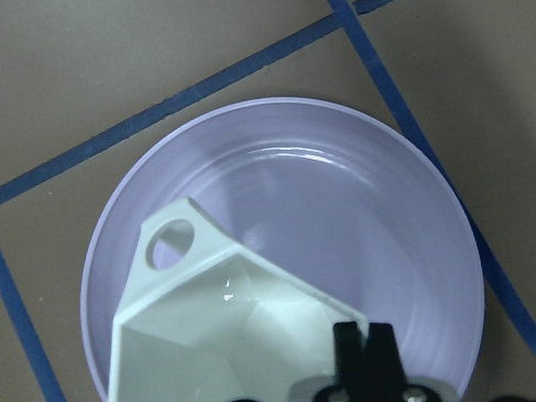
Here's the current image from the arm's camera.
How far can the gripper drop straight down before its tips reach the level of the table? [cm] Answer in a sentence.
The drop is 11.4 cm.
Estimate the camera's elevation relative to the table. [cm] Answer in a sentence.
It's 28.1 cm up.
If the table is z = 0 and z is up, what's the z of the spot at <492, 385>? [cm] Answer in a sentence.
Its height is 0.0 cm.
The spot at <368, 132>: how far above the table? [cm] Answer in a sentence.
Its height is 1.7 cm.
